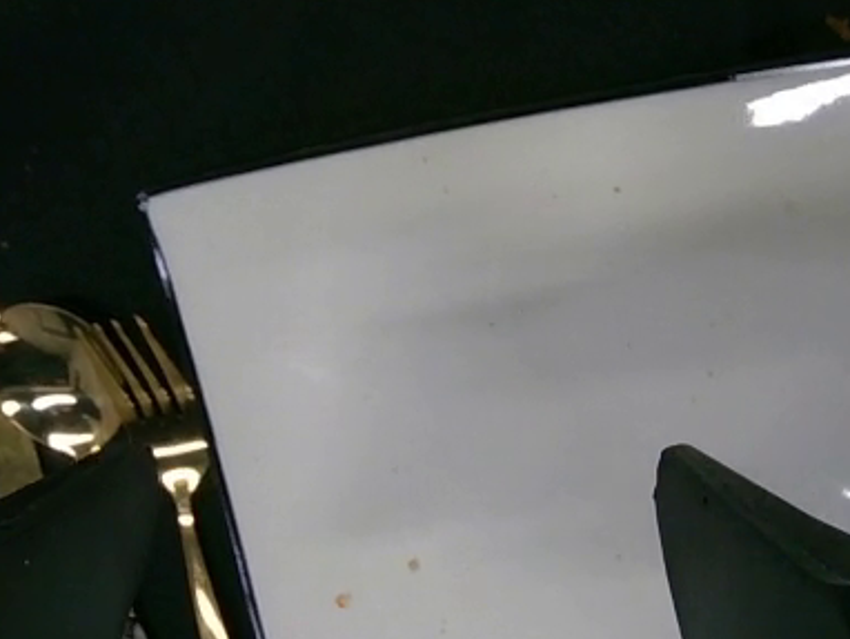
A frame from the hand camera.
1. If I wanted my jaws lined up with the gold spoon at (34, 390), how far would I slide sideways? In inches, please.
4.1 inches to the left.
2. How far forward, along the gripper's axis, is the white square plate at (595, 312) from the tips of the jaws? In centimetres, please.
About 7.2 centimetres.
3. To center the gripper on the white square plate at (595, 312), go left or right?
Right.
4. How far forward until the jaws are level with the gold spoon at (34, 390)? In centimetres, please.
About 6.1 centimetres.
